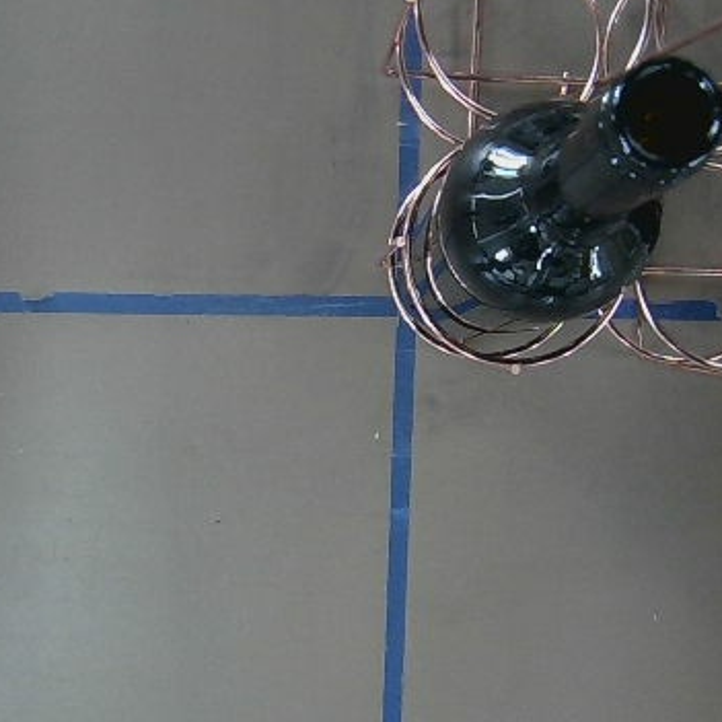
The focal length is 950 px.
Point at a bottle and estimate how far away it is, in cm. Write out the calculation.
Position in the image: (546, 221)
Edge pixels: (492, 126), (659, 226)
Apparent size = √((659 - 492)² + (226 - 126)²) = 195 px
Physical size ≈ 6.2 cm
Depth = focal length × physical size / apparent size = 950 × 6.2 / 195 = 30.2 cm
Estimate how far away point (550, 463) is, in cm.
47.8
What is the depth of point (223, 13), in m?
0.448
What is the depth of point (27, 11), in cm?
44.7
